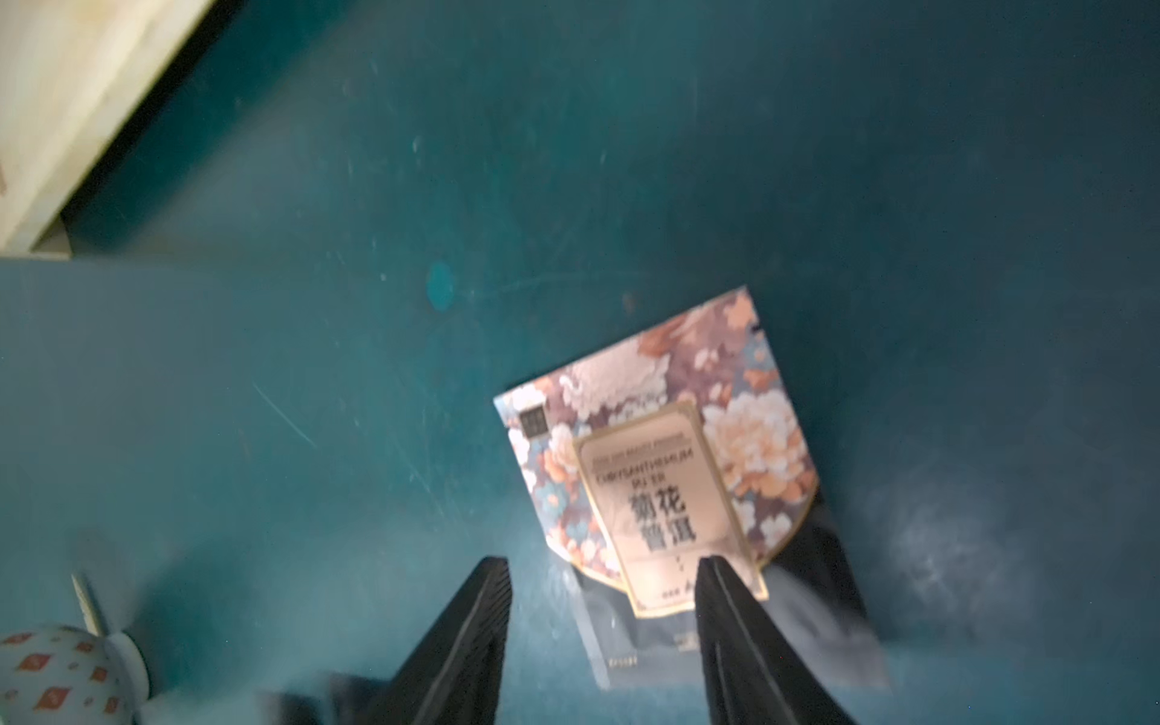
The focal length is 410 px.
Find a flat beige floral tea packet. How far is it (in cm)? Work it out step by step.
Position in the image: (658, 452)
Edges: (564, 576), (818, 482)
Span in the image = sqrt((818 - 564)**2 + (576 - 482)**2) = 271 px
Real span ~ 8.0 cm
Distance from the camera = focal length * real span / span in the image = 410 * 8.0 / 271 = 12.1 cm
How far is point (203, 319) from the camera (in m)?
0.20
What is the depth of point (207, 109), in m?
0.18
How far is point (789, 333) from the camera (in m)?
0.10
